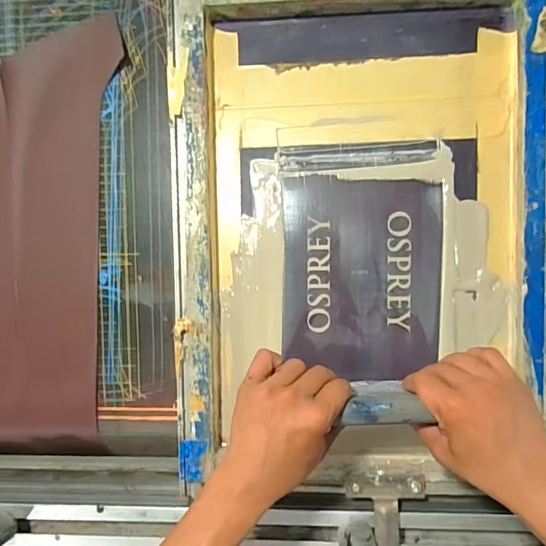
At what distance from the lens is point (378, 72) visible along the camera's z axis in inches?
18.46

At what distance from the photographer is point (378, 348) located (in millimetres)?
449

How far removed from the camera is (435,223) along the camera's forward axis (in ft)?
1.47

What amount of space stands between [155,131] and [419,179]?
11.75 inches

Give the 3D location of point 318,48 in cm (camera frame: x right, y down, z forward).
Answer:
(5.1, -23.9, 48.5)

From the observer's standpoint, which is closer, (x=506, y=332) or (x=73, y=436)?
(x=506, y=332)

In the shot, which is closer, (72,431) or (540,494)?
(540,494)

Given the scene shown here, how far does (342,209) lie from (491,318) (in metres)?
0.20

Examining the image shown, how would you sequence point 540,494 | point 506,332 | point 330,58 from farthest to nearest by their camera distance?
point 330,58 → point 506,332 → point 540,494

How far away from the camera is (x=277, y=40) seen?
48.8 cm

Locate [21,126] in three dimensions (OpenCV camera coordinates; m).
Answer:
(-0.281, -0.160, 0.511)

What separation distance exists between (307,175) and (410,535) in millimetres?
412

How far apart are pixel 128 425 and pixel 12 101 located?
0.39 metres

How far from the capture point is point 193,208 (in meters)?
0.46

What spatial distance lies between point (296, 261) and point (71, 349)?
1.001 ft

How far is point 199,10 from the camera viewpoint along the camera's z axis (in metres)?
0.48

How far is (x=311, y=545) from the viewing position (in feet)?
1.36

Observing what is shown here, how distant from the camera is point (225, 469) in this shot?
31.5 centimetres

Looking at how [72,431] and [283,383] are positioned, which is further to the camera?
[72,431]

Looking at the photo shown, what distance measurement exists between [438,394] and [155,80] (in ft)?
1.47

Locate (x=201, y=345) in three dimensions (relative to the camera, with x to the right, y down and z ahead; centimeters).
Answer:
(-7.5, 7.9, 44.6)

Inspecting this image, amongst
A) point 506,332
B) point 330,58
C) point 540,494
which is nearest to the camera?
point 540,494

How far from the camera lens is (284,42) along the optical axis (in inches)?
19.20
